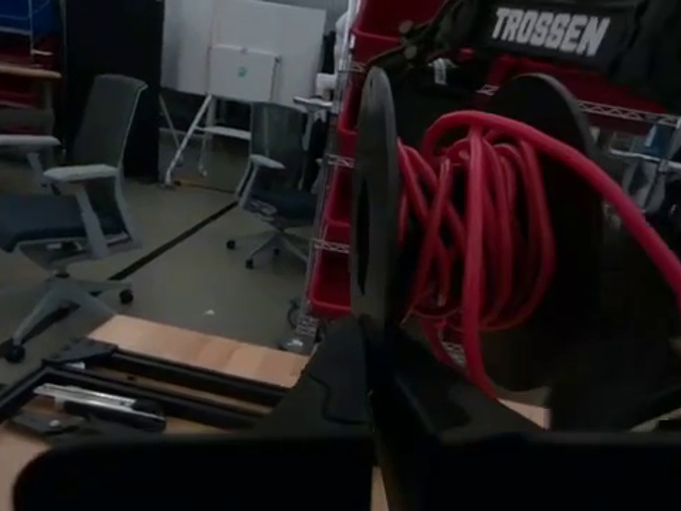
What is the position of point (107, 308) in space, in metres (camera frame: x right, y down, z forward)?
(-1.068, 0.243, 2.066)

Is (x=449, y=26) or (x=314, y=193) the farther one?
(x=314, y=193)

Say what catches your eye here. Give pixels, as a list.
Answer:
- coiled red cord (484,226)

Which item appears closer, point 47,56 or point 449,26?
point 449,26

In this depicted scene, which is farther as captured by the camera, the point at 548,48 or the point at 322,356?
the point at 548,48

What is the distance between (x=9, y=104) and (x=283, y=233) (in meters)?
2.418

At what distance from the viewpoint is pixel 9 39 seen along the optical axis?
4.002m

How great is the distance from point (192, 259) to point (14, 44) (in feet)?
9.728

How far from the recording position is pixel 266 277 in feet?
9.287

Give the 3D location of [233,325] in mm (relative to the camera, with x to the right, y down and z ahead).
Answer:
(-516, 338, 2196)

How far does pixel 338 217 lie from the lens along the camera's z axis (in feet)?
5.815

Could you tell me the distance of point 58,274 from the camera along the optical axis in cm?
197.9

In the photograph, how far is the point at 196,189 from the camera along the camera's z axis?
15.015 feet

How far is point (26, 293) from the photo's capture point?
2140mm

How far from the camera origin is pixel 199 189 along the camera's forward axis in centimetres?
459.6

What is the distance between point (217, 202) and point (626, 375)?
169.92 inches

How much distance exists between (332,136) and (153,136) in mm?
3221

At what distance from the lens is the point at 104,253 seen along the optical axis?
70.06 inches
